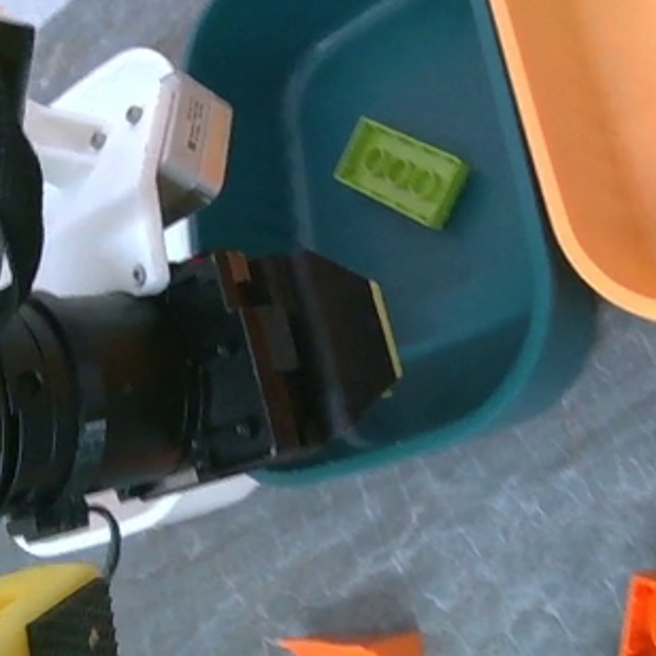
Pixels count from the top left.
Which direction on screen, down or up, brings the teal bin near (361, 18) to the green brick near (412, 177)?
=> down
Is the green brick near (412, 177) too wide to fit between gripper fingers that open to 0.62 in? Reply YES or NO.
=> YES
